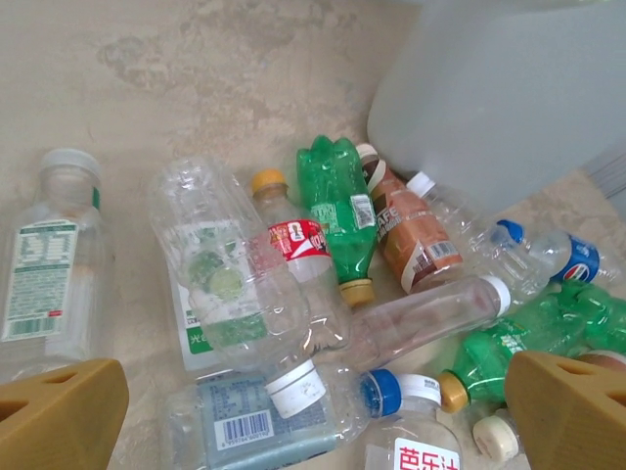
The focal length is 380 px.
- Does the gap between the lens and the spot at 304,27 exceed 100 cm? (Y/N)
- N
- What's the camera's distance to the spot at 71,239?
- The spot at 71,239 sits 22.6 cm from the camera.
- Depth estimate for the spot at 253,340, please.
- From the lens, the spot at 253,340 is about 21.0 cm away.
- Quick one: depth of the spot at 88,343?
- The distance between the lens and the spot at 88,343 is 20.6 cm.
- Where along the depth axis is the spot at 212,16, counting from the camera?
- Looking through the camera, the spot at 212,16 is about 46.9 cm away.
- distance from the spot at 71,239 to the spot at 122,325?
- A straight line from the spot at 71,239 to the spot at 122,325 would be 7.7 cm long.
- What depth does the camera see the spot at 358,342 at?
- The depth at the spot at 358,342 is 27.5 cm.
